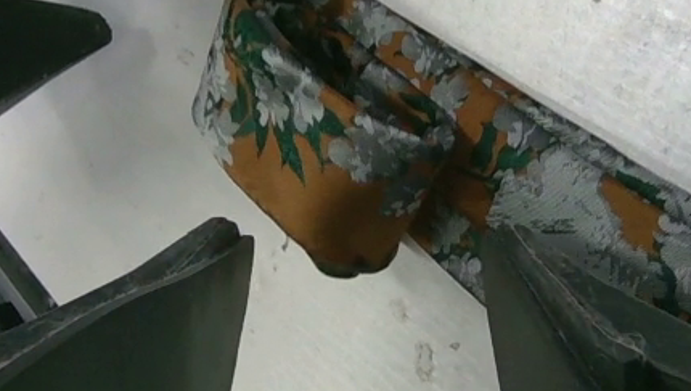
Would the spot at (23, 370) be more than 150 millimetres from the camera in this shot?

Nope

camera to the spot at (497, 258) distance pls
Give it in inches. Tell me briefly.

In this image, the depth of the spot at (497, 258) is roughly 5 inches.

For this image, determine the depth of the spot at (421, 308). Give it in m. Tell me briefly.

In this image, the depth of the spot at (421, 308) is roughly 0.21 metres.

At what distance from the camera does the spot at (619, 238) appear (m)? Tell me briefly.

Seen from the camera, the spot at (619, 238) lies at a depth of 0.16 metres.

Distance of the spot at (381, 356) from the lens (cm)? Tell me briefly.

From where the picture was taken, the spot at (381, 356) is about 22 centimetres away.

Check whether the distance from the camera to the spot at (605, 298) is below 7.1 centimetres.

Nope

